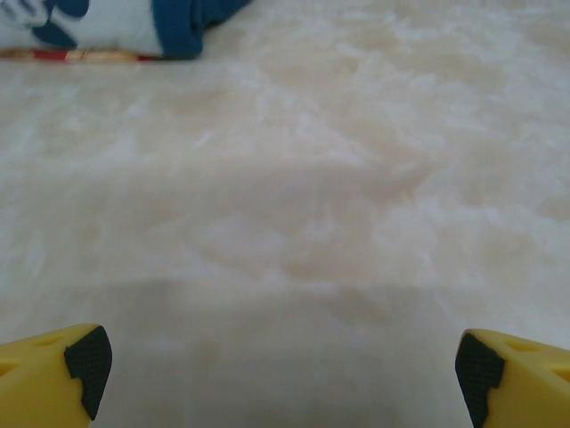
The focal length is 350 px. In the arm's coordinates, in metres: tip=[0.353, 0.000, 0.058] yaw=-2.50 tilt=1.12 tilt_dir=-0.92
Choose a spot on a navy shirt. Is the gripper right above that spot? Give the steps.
Navy shirt: at (183, 22)
Where the gripper would land: (283, 385)
Error right in the picture ≈ -0.067 m
Error up in the picture ≈ 0.219 m
Picture right, in the arm's axes = (cos(yaw), sin(yaw)) = (cos(-2.50), sin(-2.50)) = (-0.801, -0.598)
Picture up, in the arm's axes = (-sin(yaw), cos(yaw)) = (0.598, -0.801)
Move = error right × picture right + error up × picture up = -0.067 × (-0.801, -0.598) + 0.219 × (0.598, -0.801) = (0.185, -0.135) m
Goal = tip + move = (0.353, 0.000) + (0.185, -0.135) = (0.538, -0.135) m
Distance to move = √(0.185² + (-0.135)²) = 0.229 m
Lined up (within 0.02 m)? 0.229 ≥ 0.02, so no
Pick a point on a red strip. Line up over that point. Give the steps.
Red strip: at (53, 56)
Where the gripper would land: (283, 385)
Error right in the picture ≈ -0.179 m
Error up in the picture ≈ 0.232 m
Picture right, in the arm's axes = (cos(yaw), sin(yaw)) = (cos(-2.50), sin(-2.50)) = (-0.801, -0.598)
Picture up, in the arm's axes = (-sin(yaw), cos(yaw)) = (0.598, -0.801)
Move = error right × picture right + error up × picture up = -0.179 × (-0.801, -0.598) + 0.232 × (0.598, -0.801) = (0.282, -0.079) m
Goal = tip + move = (0.353, 0.000) + (0.282, -0.079) = (0.635, -0.079) m
Distance to move = √(0.282² + (-0.079)²) = 0.293 m
Lined up to begin with (within 0.02 m)? 0.293 ≥ 0.02, so no
